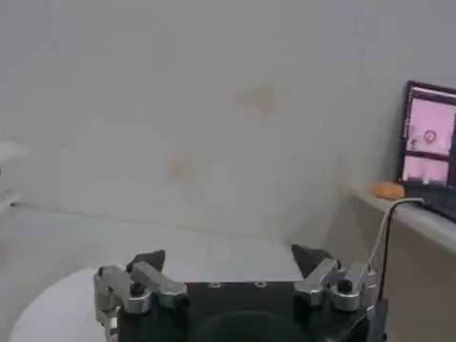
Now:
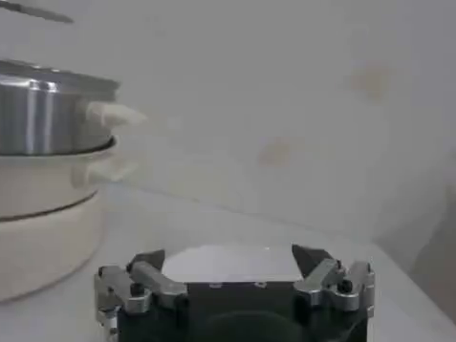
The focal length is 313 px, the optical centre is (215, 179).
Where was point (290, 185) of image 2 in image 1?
[199, 195]
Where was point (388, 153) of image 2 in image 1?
[283, 160]
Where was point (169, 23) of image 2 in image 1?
[69, 48]
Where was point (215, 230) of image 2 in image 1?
[125, 244]
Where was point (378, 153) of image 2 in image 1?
[274, 160]
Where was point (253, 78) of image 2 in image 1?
[155, 98]
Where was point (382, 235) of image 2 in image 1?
[286, 233]
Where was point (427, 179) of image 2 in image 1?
[318, 180]
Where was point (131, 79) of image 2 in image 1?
[36, 103]
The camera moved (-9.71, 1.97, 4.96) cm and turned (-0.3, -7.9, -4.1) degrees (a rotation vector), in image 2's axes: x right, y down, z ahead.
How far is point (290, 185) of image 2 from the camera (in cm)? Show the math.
Match in image 1: (199, 195)
Lens distortion: small
Without the rotation = (199, 195) rotated by (0.3, 7.9, 4.1) degrees = (241, 194)
Parallax in x = 241 - 290 = -49 px
Pixels from centre = 241 - 215 = 26 px
Depth = (focal length * move right - pixels from centre * move ahead) / parallax = (313 * (-9.71) - 26 * 4.96) / (-49) = (-3039.23 - 128.96) / (-49) = -3168.19 / (-49) = 64.7 cm
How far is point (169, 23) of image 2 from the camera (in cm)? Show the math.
Match in image 1: (69, 48)
Lens distortion: small
Without the rotation = (69, 48) rotated by (0.3, 7.9, 4.1) degrees = (127, 45)
Parallax in x = 127 - 169 = -42 px
Pixels from centre = 127 - 215 = -88 px
Depth = (focal length * move right - pixels from centre * move ahead) / parallax = (313 * (-9.71) - (-88) * 4.96) / (-42) = (-3039.23 - (-436.48)) / (-42) = -2602.75 / (-42) = 62.0 cm
